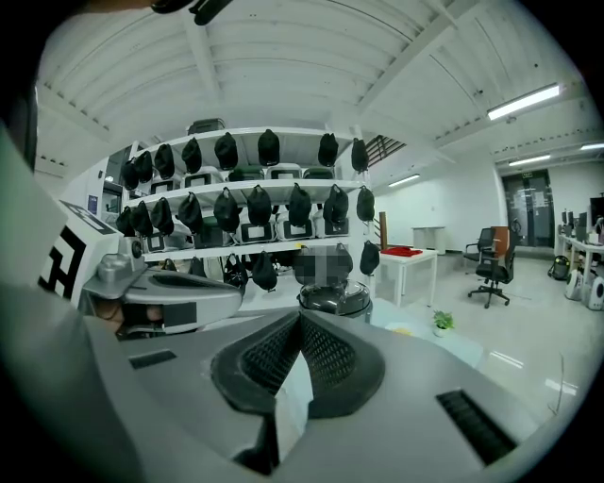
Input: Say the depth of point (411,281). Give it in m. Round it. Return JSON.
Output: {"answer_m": 2.29}
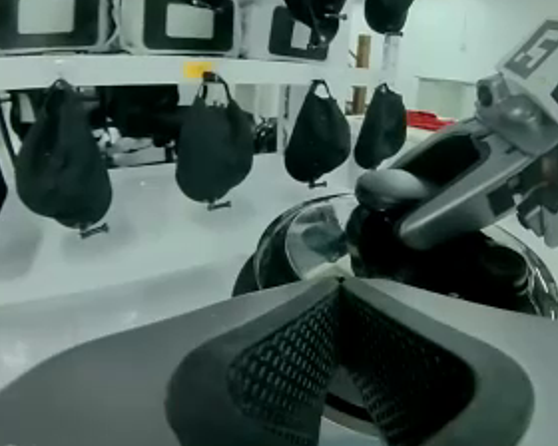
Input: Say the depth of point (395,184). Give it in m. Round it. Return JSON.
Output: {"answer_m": 0.20}
